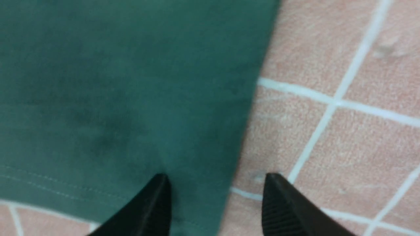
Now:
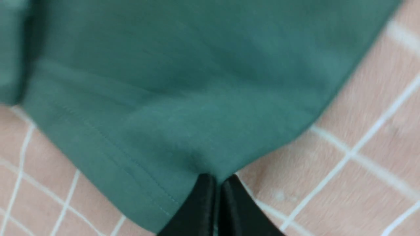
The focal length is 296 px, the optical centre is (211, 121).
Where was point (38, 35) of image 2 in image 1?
out of view
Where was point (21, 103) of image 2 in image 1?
out of view
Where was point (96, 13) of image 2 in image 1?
out of view
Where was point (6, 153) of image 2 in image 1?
out of view
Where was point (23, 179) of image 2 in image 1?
out of view
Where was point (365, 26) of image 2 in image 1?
out of view
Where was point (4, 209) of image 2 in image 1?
out of view
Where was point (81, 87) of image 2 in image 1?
out of view
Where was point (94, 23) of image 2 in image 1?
out of view
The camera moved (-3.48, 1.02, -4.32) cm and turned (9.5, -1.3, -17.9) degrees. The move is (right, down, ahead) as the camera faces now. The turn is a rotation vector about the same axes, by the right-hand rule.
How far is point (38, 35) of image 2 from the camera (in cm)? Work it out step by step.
Match in image 1: out of view, so can't triangulate
Depth by eye: about 15.7 cm
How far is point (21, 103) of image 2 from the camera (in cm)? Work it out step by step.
Match in image 1: out of view, so can't triangulate
Depth by eye: about 17.7 cm
